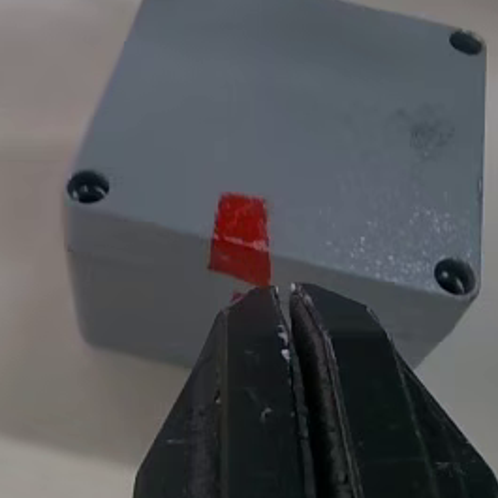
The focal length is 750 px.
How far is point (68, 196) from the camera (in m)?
0.13
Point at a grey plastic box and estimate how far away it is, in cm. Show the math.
Pixel: (333, 111)
Edges: (83, 141), (479, 229)
Apparent size = √((479 - 83)² + (229 - 141)²) = 406 px
Actual size ≈ 7.4 cm
Distance = focal length × actual size / apparent size = 750 × 7.4 / 406 = 13.7 cm
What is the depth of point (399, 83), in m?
0.15
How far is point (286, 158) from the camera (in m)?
0.14
